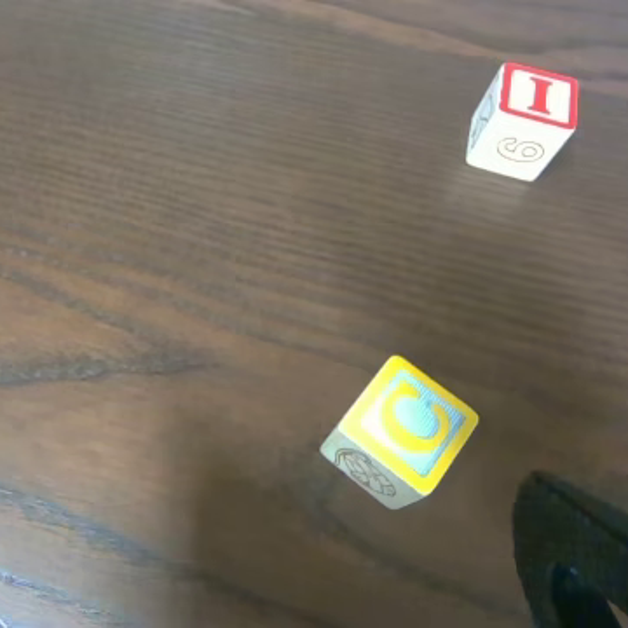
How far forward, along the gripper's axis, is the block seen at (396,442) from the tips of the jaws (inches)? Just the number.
2.1
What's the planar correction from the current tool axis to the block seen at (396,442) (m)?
right 0.045 / down 0.026
